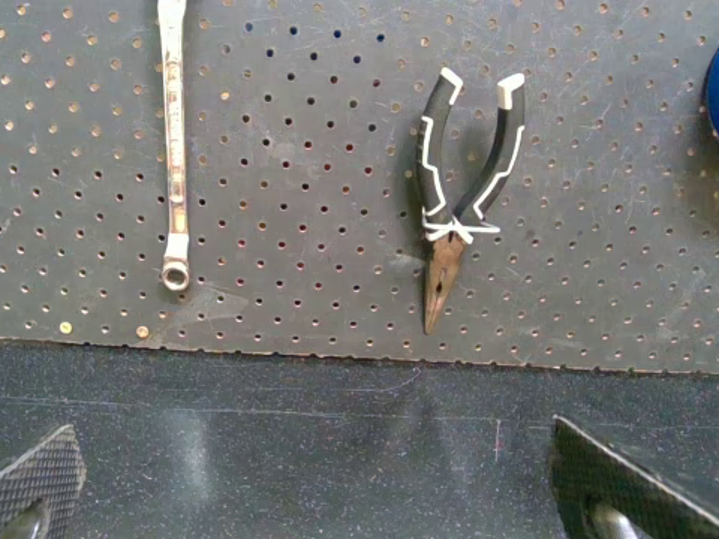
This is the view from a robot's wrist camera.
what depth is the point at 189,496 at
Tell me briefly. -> 23.5 centimetres.
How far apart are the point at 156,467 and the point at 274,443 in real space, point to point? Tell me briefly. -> Roughly 6.5 centimetres.
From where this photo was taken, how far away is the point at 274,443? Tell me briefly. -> About 27.1 centimetres from the camera.
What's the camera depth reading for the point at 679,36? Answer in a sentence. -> That's 30.9 centimetres.
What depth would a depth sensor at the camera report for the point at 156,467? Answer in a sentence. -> I'd say 24.5 centimetres.
